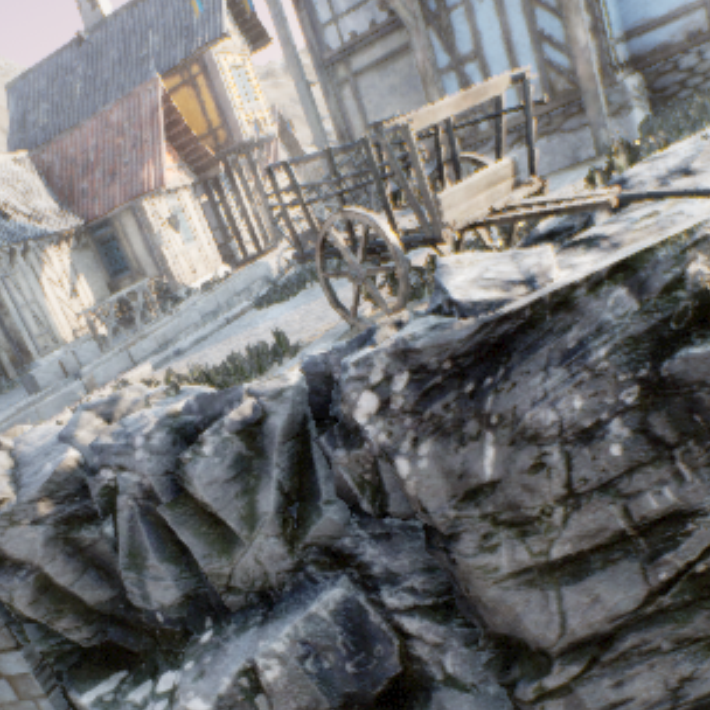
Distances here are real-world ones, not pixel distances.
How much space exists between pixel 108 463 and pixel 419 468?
3.23 m

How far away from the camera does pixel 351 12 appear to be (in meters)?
18.9

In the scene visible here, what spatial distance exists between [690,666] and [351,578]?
2683 millimetres

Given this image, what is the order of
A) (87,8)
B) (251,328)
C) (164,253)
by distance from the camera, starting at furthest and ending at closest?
(87,8) > (164,253) > (251,328)

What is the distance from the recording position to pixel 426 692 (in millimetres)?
6202

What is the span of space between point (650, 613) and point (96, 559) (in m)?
5.11

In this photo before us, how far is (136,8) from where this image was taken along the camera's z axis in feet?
96.6

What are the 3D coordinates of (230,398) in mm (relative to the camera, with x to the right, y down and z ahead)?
(-1154, 410, 6793)

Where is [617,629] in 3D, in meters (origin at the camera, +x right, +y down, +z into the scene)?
(1.99, 2.13, 5.85)

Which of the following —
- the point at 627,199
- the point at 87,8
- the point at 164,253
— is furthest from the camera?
the point at 87,8

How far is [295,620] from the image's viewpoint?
6.30m

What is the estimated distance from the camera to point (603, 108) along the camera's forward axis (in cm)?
1509

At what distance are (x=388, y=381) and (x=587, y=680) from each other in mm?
2817

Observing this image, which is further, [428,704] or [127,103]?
[127,103]

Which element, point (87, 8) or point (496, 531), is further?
point (87, 8)

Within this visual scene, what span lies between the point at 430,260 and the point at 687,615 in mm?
5301

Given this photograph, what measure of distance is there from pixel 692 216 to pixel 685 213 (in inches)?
2.4

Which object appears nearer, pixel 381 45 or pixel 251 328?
pixel 251 328

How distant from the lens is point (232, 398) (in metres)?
6.77

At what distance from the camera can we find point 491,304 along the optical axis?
5980 millimetres

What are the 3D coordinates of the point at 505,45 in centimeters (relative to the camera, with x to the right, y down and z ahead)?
(253, -540, 1586)

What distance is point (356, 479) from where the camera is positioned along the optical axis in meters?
6.35

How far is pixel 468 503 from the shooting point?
5.88 metres
